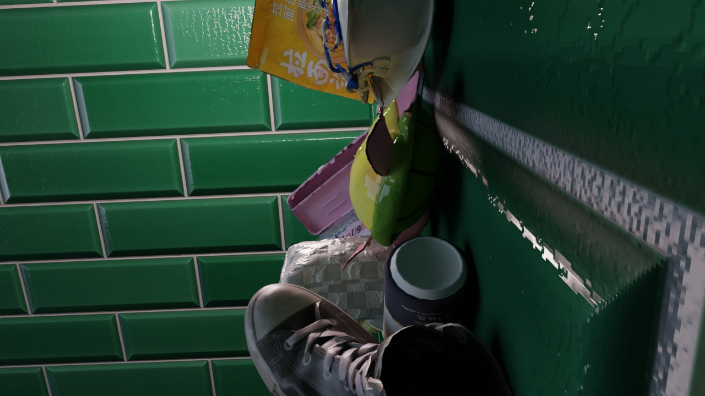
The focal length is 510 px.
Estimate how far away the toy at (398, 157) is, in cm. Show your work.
Opposite edges: (417, 70), (343, 268)
True size: about 19.8 cm
Size in the image = sqrt((417 - 343)^2 + (268 - 70)^2) = 211 px
Distance = focal length * true size / size in the image = 510 * 19.8 / 211 = 47.9 cm
